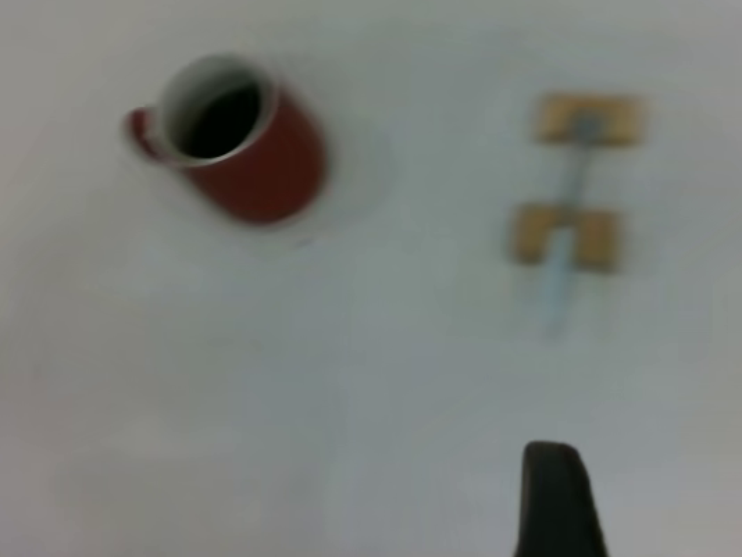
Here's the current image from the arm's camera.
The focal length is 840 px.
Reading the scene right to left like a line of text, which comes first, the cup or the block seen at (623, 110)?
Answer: The block.
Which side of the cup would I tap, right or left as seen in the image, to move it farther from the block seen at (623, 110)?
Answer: Right.
